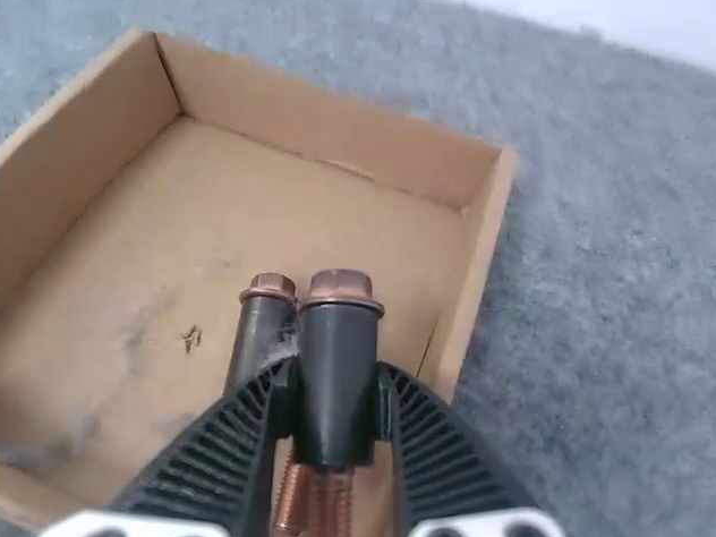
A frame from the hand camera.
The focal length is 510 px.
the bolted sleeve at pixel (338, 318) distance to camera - 0.109 m
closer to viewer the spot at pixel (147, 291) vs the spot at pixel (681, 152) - The spot at pixel (147, 291)
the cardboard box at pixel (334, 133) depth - 0.201 m
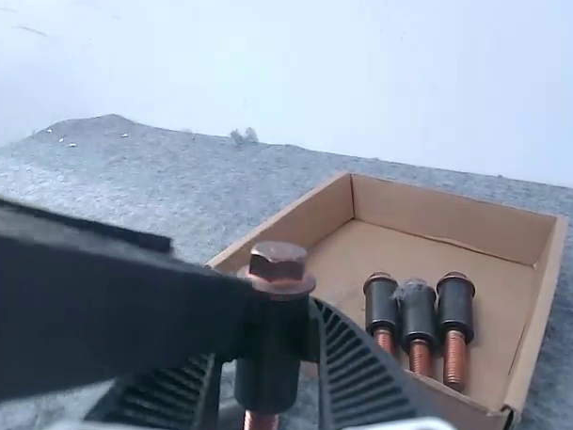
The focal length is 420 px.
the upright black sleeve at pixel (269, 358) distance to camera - 0.110 m
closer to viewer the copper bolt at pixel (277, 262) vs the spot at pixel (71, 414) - The copper bolt at pixel (277, 262)
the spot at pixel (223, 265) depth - 0.222 m
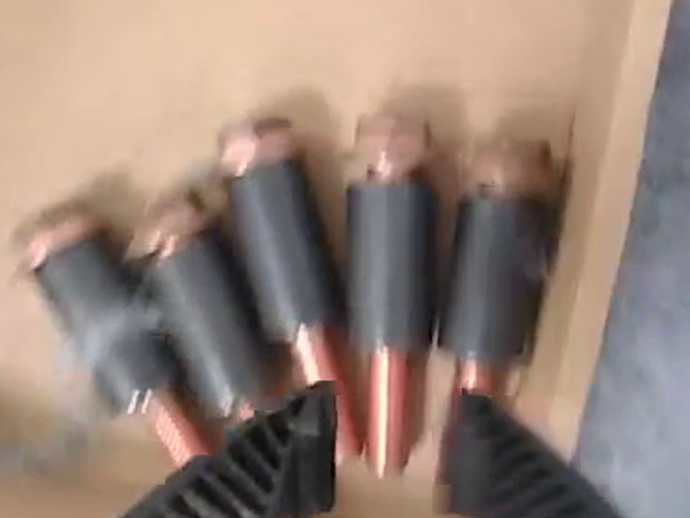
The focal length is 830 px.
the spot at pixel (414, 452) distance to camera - 0.178 m
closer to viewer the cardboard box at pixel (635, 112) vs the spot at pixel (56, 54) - The cardboard box at pixel (635, 112)
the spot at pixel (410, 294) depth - 0.165 m
